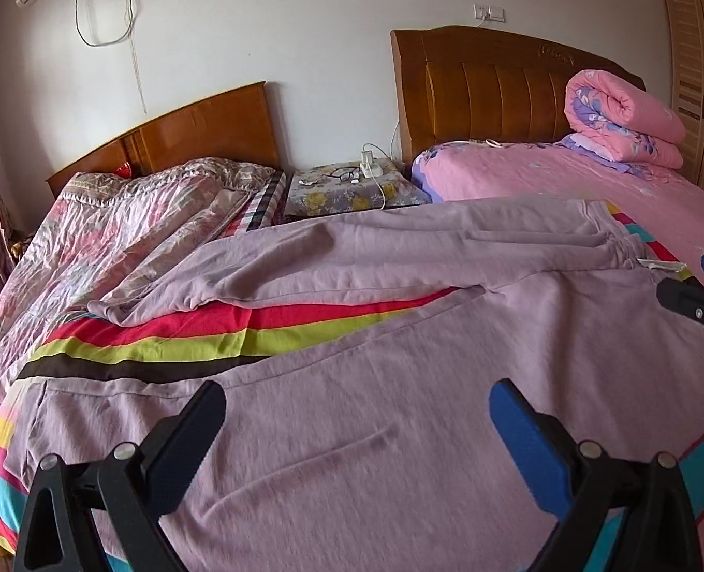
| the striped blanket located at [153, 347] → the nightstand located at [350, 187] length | 1059 millimeters |
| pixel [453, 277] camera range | 368 millimeters |
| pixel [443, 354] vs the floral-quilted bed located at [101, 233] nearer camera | Pixel [443, 354] |
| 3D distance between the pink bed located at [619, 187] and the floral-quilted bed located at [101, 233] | 2172 millimeters |
